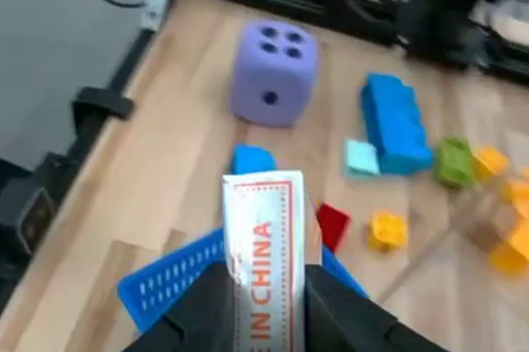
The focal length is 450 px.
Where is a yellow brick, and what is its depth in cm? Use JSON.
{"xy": [387, 237], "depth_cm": 41.6}
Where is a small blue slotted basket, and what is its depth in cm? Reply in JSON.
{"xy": [156, 285], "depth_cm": 32.2}
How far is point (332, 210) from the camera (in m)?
0.419
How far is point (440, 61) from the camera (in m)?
0.623
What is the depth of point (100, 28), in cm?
169.7
